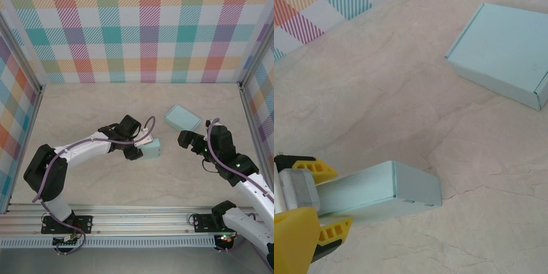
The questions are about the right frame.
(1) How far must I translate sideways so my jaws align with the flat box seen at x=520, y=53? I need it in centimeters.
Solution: 10.5 centimeters right
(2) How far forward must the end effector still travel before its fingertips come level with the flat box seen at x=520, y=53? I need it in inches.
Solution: 9.5 inches
